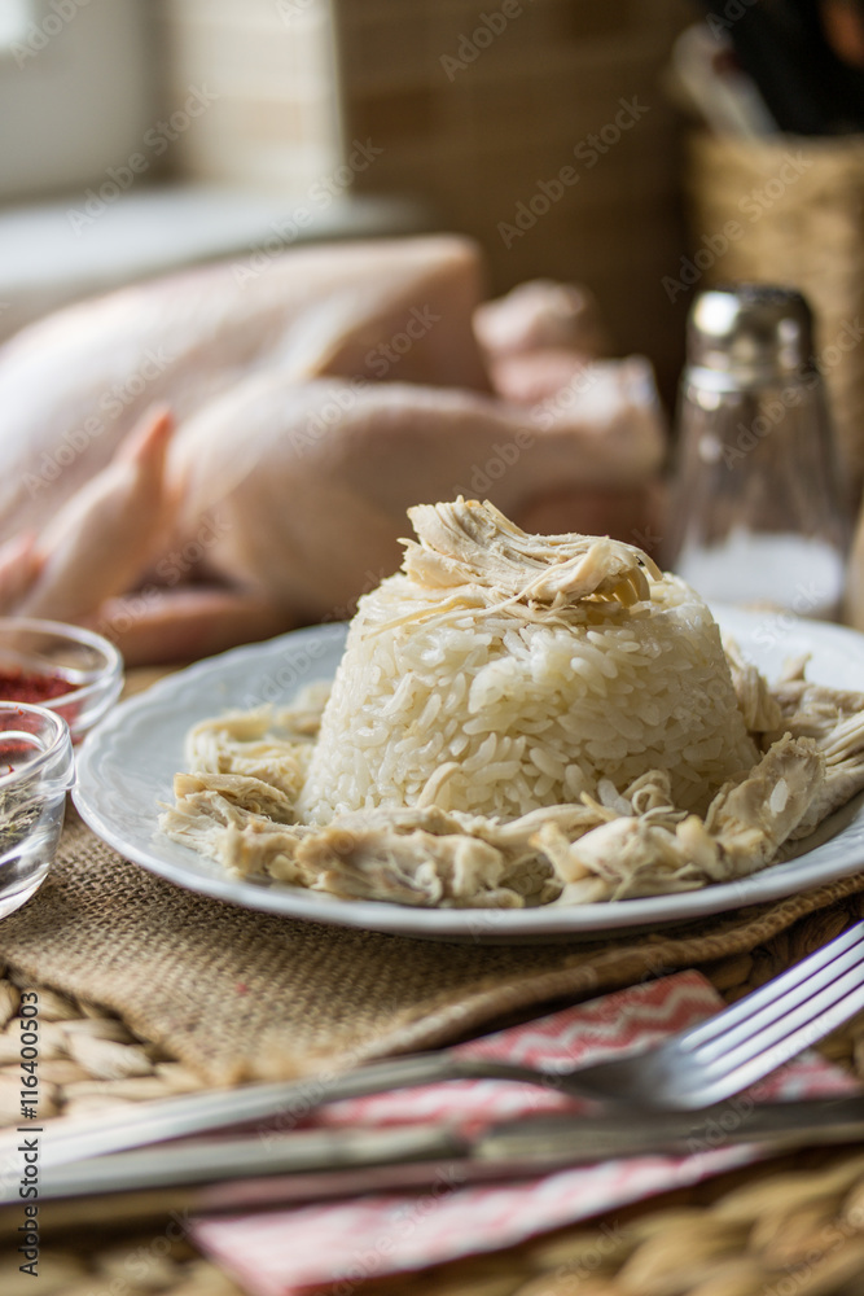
Measured end to end, the glass salt shaker is approximately 9.2 centimetres.
The glass salt shaker has a width of 4.5 centimetres.
For the salt shaker metal lid, the width is 3.4 centimetres.
distance from the glass salt shaker at column 757, row 460 to the salt shaker metal lid at column 749, row 335 is roughly 4.2 centimetres
